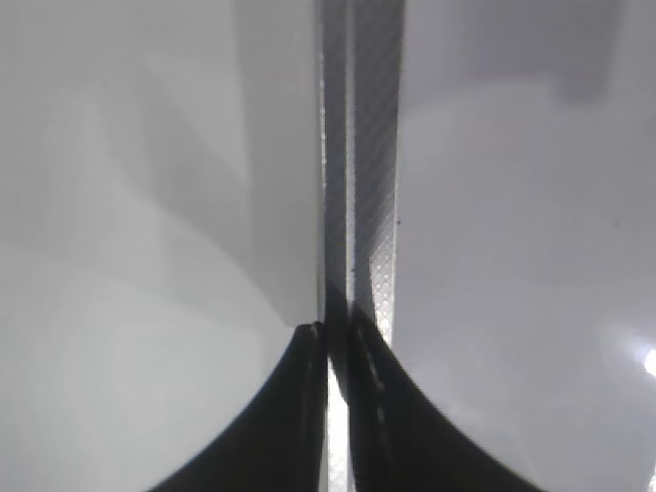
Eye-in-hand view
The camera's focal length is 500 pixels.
From the lens, the spot at (586, 251) is about 124 millimetres away.
The spot at (296, 90) is at a depth of 104 millimetres.
Straight-line distance, the spot at (298, 151) to the spot at (296, 90): 13 millimetres.
From where the picture was taken, the spot at (563, 475) is about 154 millimetres away.
The camera depth at the spot at (62, 322) is 120 millimetres.
